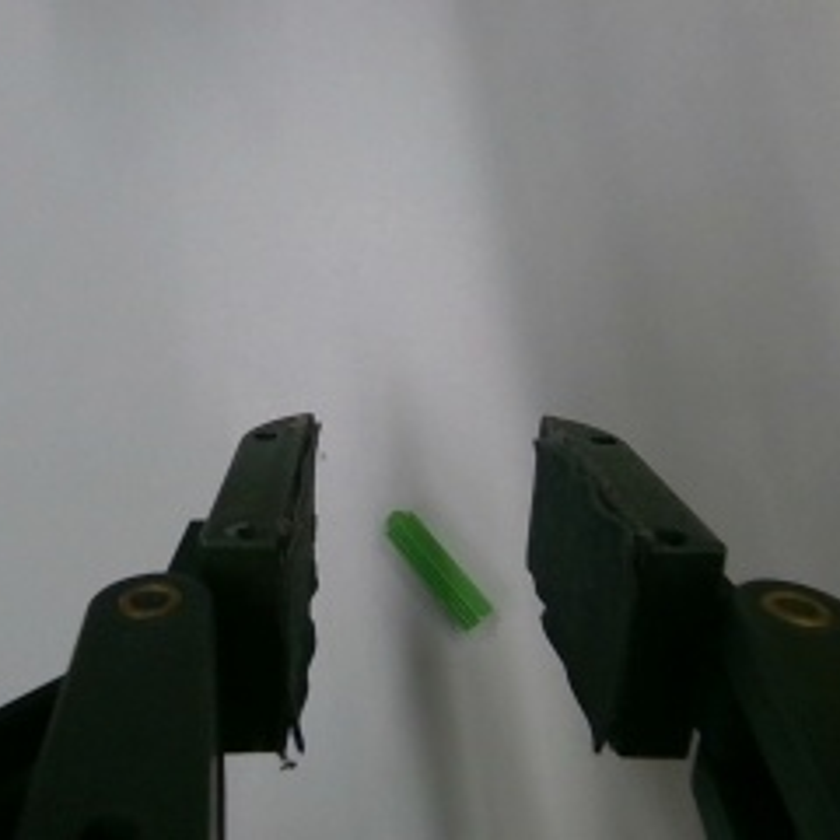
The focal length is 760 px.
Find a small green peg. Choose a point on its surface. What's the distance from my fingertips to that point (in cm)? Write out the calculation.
Where the fingertips would meet: at (409, 464), depth ≈ 11.2 cm
Small green peg: at (439, 568), depth ≈ 14.3 cm
Ahead = object depth - fingertip depth = 14.3 - 11.2 = 3.1 cm
Right of the fingertips ≈ 0.8 cm
Down from the fingertips ≈ 2.1 cm
Straight-line distance = √(ahead² + right² + down²) = √(3.1² + 0.8² + 2.1²) = 3.8 cm
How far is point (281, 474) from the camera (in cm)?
8.7
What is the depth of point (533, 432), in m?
0.15
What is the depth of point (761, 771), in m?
0.06
